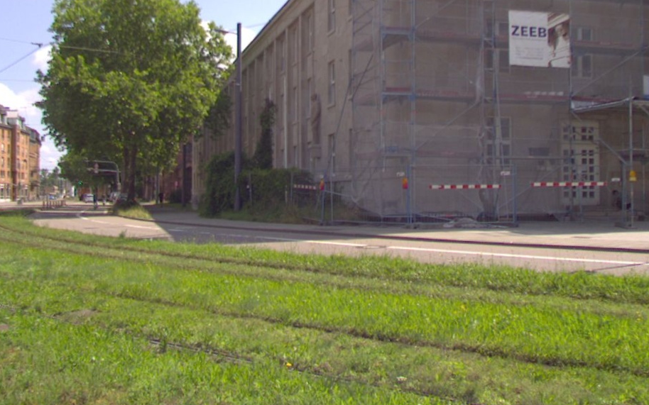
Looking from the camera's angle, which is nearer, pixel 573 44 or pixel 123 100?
pixel 573 44

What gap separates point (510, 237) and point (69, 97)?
3251 centimetres

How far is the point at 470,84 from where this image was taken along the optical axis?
24396 millimetres

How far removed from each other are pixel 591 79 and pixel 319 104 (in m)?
13.7

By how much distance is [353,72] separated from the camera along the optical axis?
26.4 meters

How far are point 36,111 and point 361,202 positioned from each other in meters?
32.5

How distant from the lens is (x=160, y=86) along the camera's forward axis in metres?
49.0

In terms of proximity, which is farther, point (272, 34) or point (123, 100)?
point (272, 34)

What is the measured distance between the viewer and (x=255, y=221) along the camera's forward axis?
1154 inches

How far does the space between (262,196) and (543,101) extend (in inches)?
534

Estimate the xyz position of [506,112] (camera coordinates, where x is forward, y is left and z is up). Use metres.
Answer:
(26.60, -6.78, 3.27)

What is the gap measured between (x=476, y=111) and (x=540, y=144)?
3228 millimetres

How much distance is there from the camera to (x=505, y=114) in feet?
87.4

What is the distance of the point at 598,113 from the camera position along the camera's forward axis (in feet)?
83.7

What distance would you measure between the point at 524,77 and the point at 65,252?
1782cm

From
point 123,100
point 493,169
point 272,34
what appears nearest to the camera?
point 493,169

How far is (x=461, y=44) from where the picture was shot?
82.3 ft

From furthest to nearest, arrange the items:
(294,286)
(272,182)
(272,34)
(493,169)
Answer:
(272,34) → (272,182) → (493,169) → (294,286)

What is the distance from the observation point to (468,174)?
85.2ft

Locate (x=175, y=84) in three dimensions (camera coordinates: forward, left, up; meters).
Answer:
(50.21, 10.74, 8.27)

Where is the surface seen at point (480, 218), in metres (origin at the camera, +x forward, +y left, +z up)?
(24.60, -5.34, -0.53)

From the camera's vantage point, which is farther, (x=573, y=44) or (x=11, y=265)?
(x=573, y=44)

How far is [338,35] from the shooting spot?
3324 centimetres
